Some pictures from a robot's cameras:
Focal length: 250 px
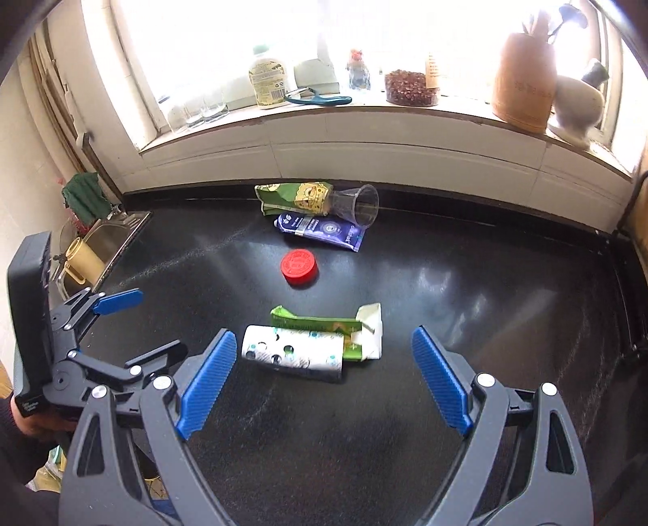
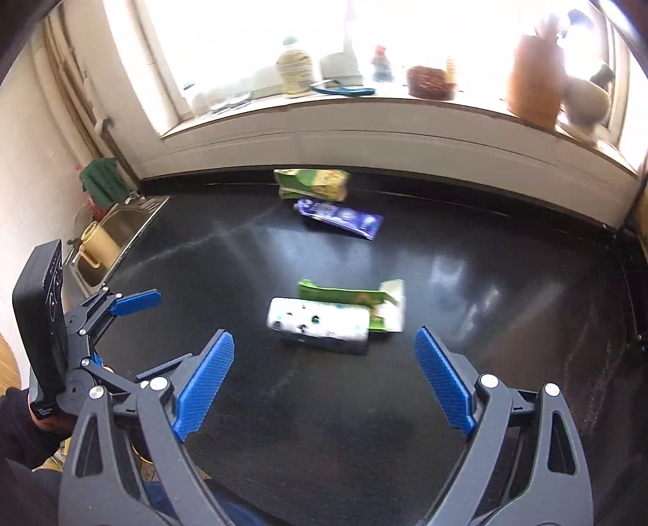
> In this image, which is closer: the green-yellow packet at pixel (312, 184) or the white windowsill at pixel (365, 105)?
white windowsill
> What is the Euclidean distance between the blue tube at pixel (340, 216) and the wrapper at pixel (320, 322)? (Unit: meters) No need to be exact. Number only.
0.19
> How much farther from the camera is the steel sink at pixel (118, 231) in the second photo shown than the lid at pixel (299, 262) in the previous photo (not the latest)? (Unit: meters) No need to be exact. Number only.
0.35
